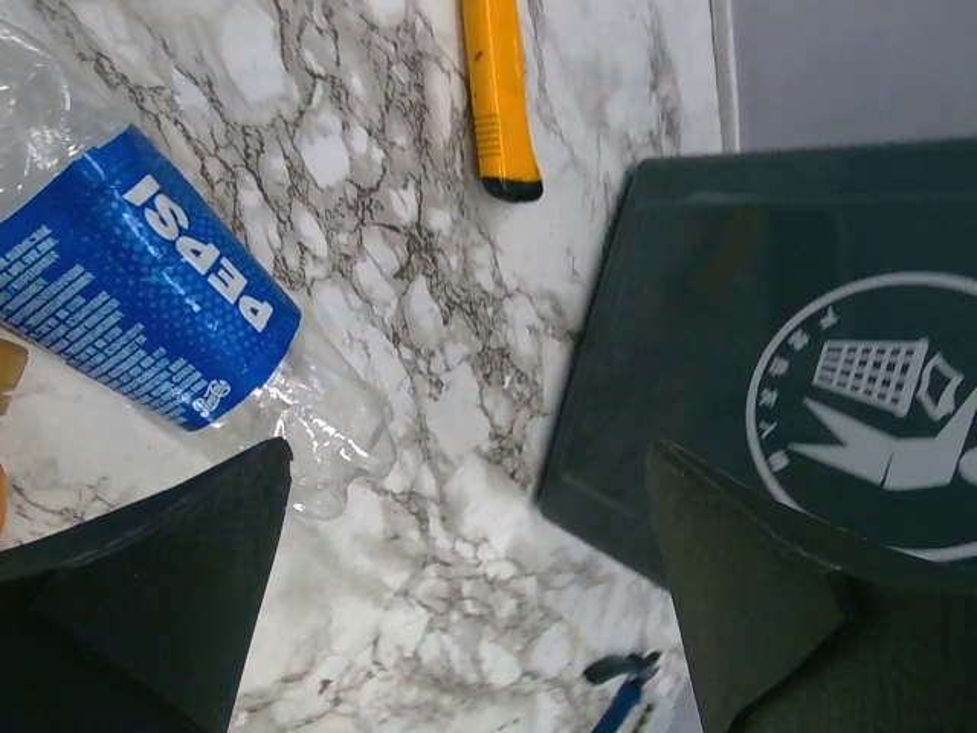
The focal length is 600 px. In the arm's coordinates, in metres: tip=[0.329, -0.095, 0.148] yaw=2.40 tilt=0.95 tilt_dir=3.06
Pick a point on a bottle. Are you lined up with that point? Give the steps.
Bottle: at (127, 278)
Going straight down, the gripper lands at: (297, 376)
Offset right in the picture ≈ -0.041 m
Offset up in the picture ≈ 0.037 m
Picture right, in the arm's axes = (cos(yaw), sin(yaw)) = (cos(2.40), sin(2.40)) = (-0.737, 0.675)
Picture up, in the arm's axes = (-sin(yaw), cos(yaw)) = (-0.675, -0.737)
Move = offset right × picture right + offset up × picture up = -0.041 × (-0.737, 0.675) + 0.037 × (-0.675, -0.737) = (0.005, -0.055) m
Goal = tip + move = (0.329, -0.095) + (0.005, -0.055) = (0.334, -0.150) m
Length of the move = √(0.005² + (-0.055)²) = 0.055 m
Lined up (within 0.02 m)? 0.055 ≥ 0.02, so no
